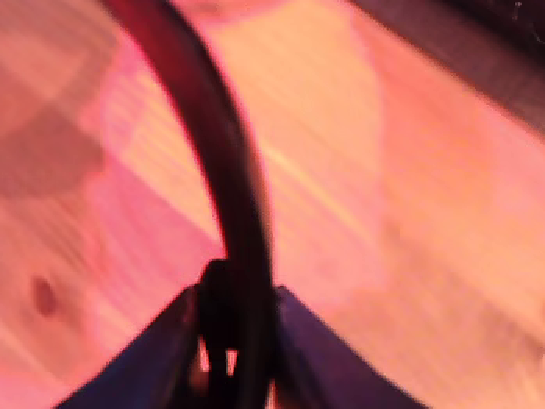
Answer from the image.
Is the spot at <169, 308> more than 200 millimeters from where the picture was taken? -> No.
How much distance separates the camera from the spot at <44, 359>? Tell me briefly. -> 261 millimeters.
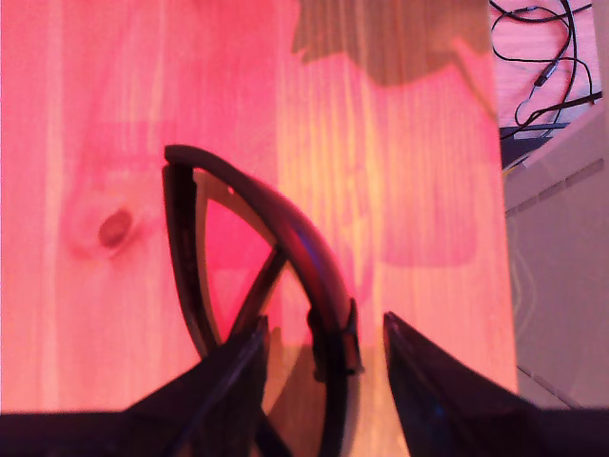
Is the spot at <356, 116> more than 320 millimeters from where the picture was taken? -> No.
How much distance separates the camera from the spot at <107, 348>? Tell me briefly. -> 161 millimeters.
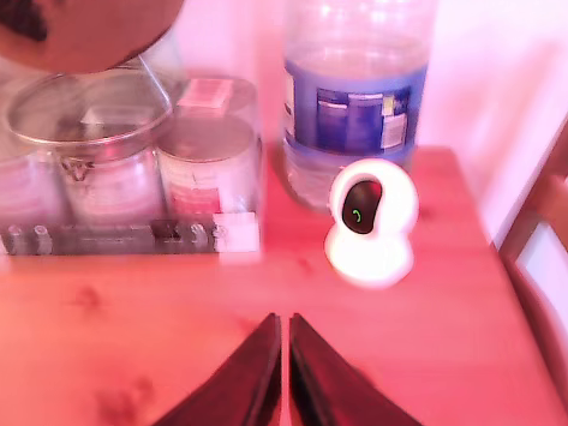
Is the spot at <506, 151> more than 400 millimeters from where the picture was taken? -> Yes.
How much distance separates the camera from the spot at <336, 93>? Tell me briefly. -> 543 millimeters.
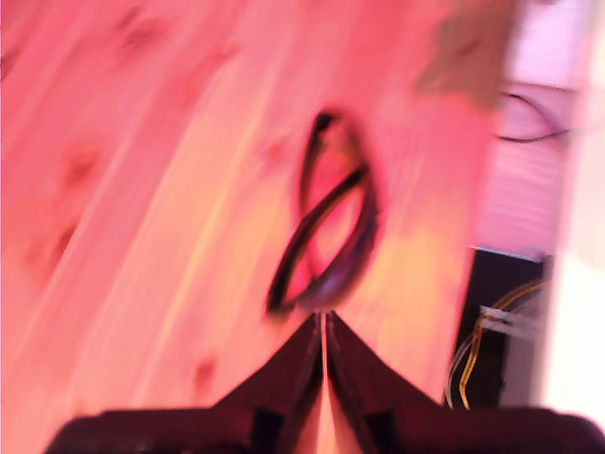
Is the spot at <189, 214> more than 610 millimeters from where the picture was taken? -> No.
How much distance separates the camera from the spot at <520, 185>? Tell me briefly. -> 1069 millimeters.
